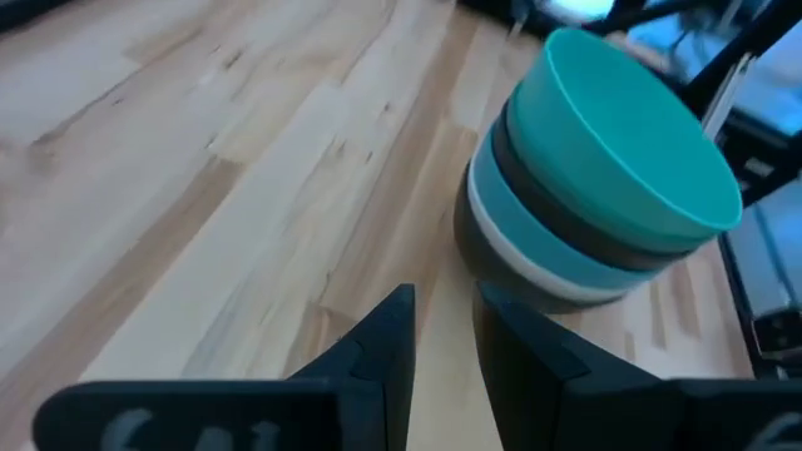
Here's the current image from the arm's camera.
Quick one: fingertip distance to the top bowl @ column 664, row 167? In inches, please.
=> It measures 10.0 inches.
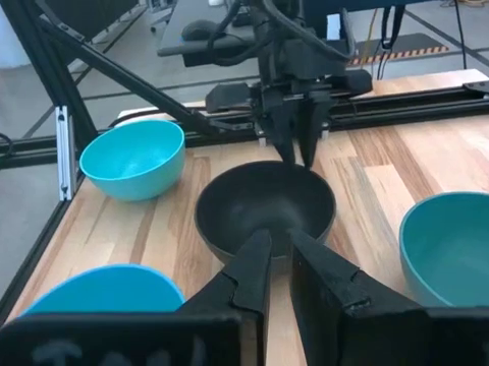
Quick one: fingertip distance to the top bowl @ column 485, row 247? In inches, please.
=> It measures 13.1 inches.
